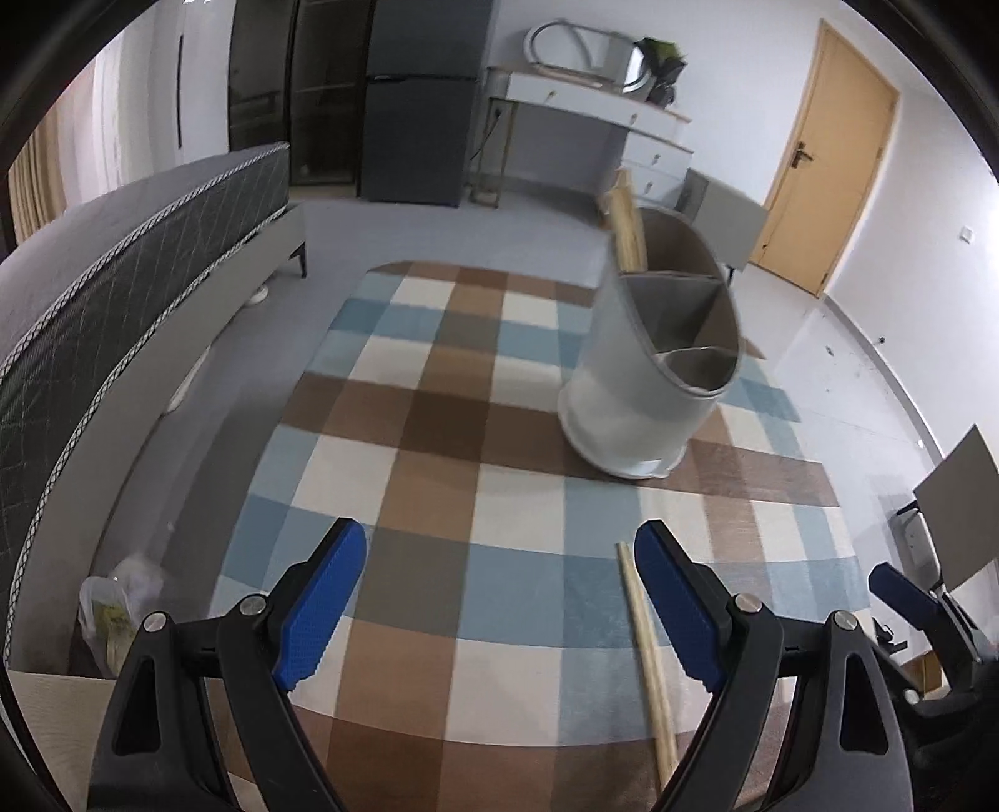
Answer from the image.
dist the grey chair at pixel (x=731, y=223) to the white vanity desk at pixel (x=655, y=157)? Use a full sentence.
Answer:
The distance of the grey chair at pixel (x=731, y=223) from the white vanity desk at pixel (x=655, y=157) is about 46.5 cm.
